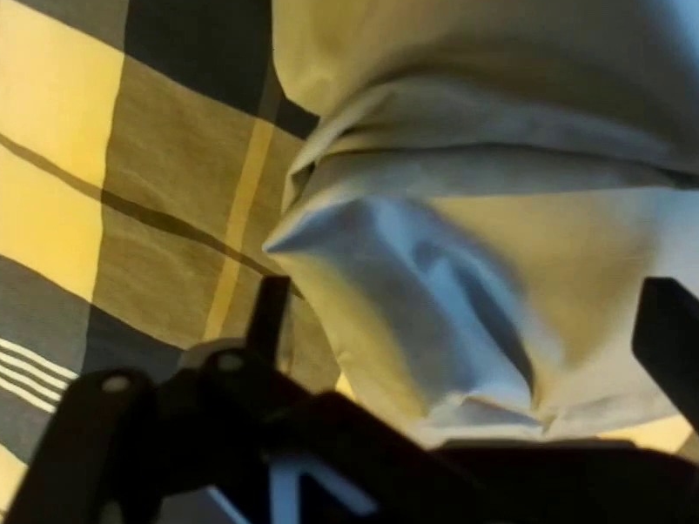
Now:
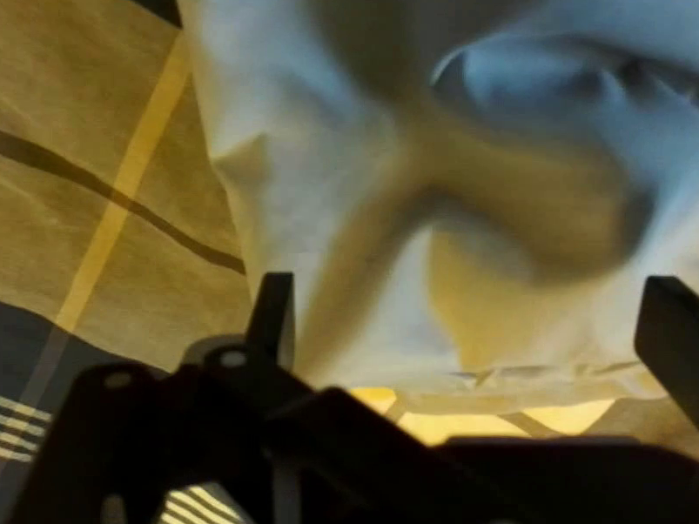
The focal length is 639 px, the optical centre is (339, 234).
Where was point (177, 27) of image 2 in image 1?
[255, 117]
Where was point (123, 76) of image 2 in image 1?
[222, 158]
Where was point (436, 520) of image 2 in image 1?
on the gripper
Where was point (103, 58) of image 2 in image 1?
[208, 148]
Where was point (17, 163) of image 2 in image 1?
[161, 231]
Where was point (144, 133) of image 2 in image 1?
[241, 200]
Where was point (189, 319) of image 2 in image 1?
[293, 349]
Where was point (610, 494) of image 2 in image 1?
on the gripper
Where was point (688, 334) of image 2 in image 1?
on the gripper
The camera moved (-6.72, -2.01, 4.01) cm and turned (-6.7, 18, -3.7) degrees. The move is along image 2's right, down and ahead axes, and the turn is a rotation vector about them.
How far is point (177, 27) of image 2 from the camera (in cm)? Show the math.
In image 1: (255, 117)
Lens distortion: small
Without the rotation = (255, 117) rotated by (6.7, -18, 3.7) degrees = (40, 8)
Disparity in x = 40 - 177 = -137 px
Pixels from centre = 40 - 339 = -299 px
Depth = (focal length * move right - pixels from centre * move ahead) / disparity = (639 * (-6.72) - (-299) * 4.01) / (-137) = (-4294.08 - (-1198.99)) / (-137) = -3095.09 / (-137) = 22.6 cm
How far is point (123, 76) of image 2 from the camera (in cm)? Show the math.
In image 1: (222, 158)
Lens distortion: small
Without the rotation = (222, 158) rotated by (6.7, -18, 3.7) degrees = (-3, 51)
Disparity in x = -3 - 123 = -126 px
Pixels from centre = -3 - 339 = -342 px
Depth = (focal length * move right - pixels from centre * move ahead) / disparity = (639 * (-6.72) - (-342) * 4.01) / (-126) = (-4294.08 - (-1371.42)) / (-126) = -2922.66 / (-126) = 23.2 cm
